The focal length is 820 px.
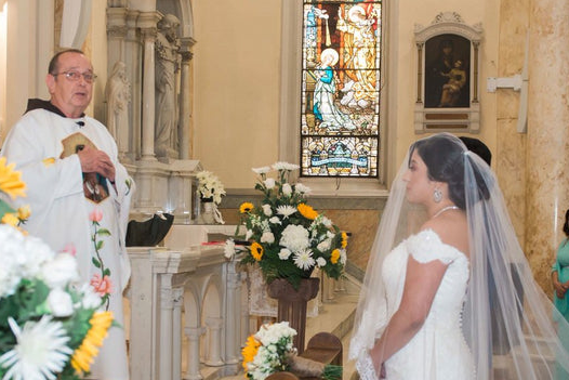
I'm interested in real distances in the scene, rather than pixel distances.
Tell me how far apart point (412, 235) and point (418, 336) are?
440mm

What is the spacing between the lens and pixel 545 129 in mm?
8368

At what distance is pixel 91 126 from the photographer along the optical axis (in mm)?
4112

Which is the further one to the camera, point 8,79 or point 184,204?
point 184,204

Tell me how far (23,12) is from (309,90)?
6667mm

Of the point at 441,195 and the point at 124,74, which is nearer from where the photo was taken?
the point at 441,195

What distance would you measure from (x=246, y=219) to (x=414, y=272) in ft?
7.40

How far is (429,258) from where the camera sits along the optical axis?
295cm

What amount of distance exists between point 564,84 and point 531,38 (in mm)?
680

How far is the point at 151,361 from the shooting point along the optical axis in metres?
4.63

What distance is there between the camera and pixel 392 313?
10.2 feet

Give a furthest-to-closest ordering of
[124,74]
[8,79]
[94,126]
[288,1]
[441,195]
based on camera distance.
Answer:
[288,1] → [124,74] → [8,79] → [94,126] → [441,195]

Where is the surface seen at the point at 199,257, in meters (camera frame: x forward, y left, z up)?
(5.20, 0.53, -0.43)

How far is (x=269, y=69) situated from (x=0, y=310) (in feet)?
41.4

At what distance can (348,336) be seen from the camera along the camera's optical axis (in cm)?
852

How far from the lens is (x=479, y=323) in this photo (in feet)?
9.99

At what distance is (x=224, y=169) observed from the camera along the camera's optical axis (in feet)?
45.1

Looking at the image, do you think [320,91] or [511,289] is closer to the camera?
[511,289]

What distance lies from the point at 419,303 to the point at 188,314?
9.83 feet

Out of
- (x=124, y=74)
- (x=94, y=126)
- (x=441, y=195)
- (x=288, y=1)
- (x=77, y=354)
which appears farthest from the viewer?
(x=288, y=1)

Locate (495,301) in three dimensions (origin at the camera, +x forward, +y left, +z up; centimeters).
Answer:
(317, -84, -44)

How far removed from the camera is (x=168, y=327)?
470 cm

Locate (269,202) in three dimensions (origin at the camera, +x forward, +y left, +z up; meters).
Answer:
(5.15, 0.09, -0.08)
